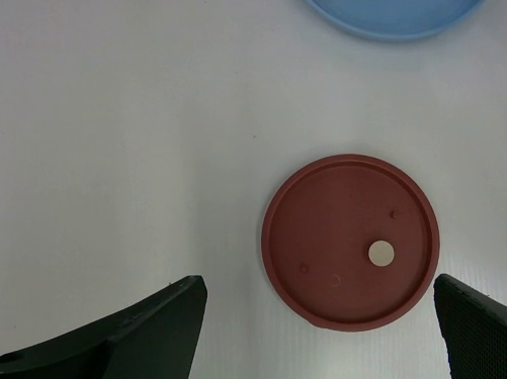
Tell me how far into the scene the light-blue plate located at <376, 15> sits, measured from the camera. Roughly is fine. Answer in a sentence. Looking through the camera, the light-blue plate located at <376, 15> is about 35 cm away.
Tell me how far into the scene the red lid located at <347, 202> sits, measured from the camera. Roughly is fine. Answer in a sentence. Looking through the camera, the red lid located at <347, 202> is about 33 cm away.
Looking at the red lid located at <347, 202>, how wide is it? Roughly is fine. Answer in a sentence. The true width of the red lid located at <347, 202> is 14 cm.
